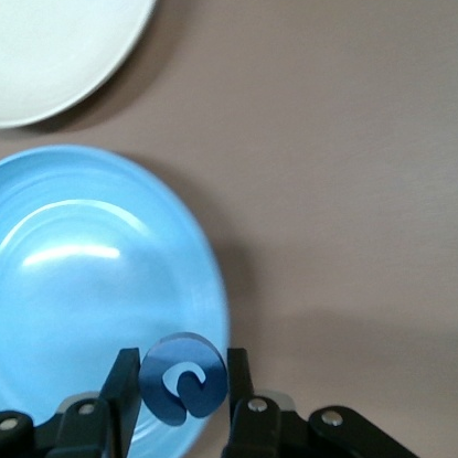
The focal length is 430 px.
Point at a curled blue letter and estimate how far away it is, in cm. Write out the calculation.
Location: (200, 397)
Opposite edges: (140, 391), (224, 364)
Apparent size = sqrt((224 - 140)^2 + (391 - 364)^2) = 88 px
True size: about 3.1 cm
Distance from the camera = focal length * true size / apparent size = 430 * 3.1 / 88 = 15.1 cm
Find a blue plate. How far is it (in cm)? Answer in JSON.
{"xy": [65, 259], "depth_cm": 26.7}
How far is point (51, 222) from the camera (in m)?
0.270
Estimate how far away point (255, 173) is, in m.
0.245
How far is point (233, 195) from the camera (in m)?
0.248
